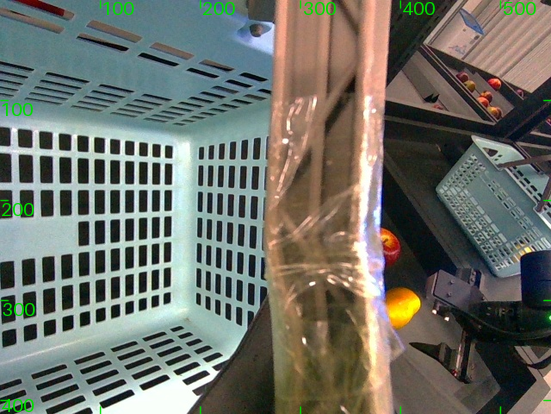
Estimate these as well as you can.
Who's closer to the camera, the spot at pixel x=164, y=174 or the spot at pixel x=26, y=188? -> the spot at pixel x=26, y=188
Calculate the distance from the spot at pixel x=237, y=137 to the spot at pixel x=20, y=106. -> around 16 cm
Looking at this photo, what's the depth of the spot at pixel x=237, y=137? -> around 30 cm
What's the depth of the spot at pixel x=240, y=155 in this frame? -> around 30 cm
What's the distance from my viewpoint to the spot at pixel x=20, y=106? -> around 25 cm
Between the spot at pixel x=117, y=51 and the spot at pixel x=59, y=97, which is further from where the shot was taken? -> the spot at pixel x=59, y=97
